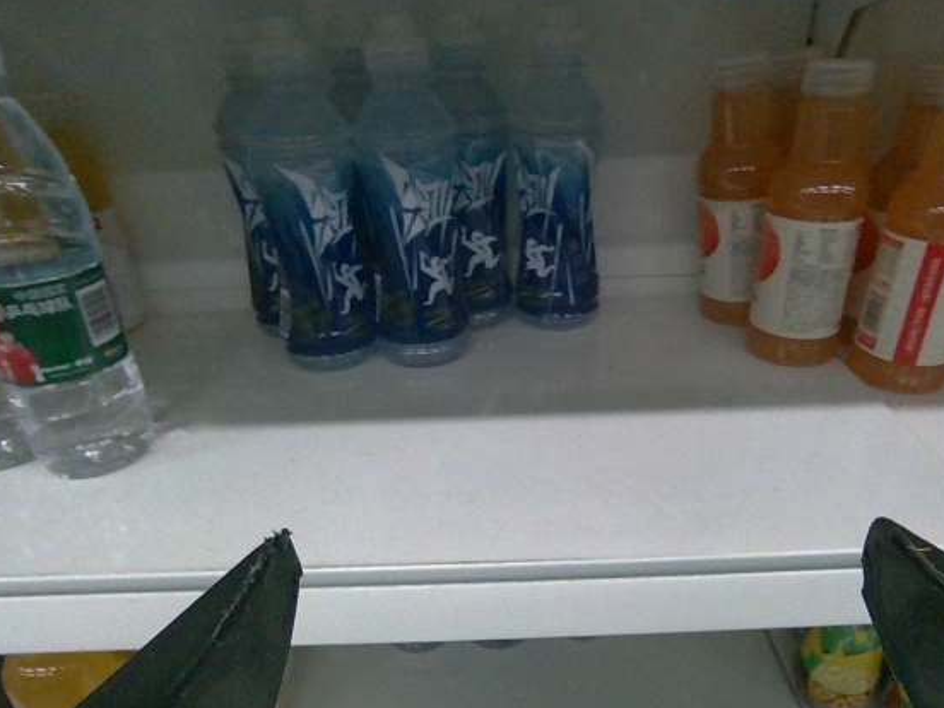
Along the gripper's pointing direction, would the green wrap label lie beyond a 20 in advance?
No
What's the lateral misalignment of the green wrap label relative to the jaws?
9.2 in left
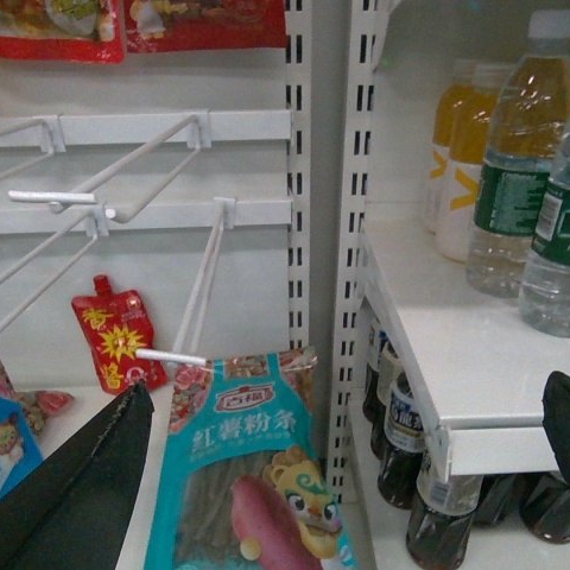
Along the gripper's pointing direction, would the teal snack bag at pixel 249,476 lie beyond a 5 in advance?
Yes
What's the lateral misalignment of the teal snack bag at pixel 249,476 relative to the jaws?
2.3 in left
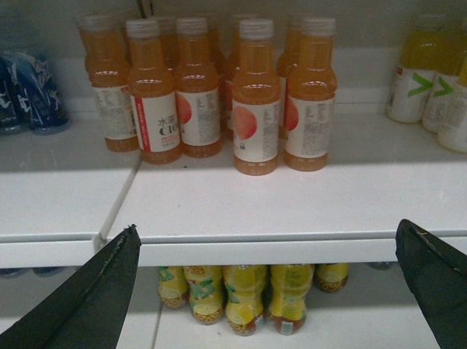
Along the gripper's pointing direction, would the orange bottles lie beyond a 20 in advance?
No
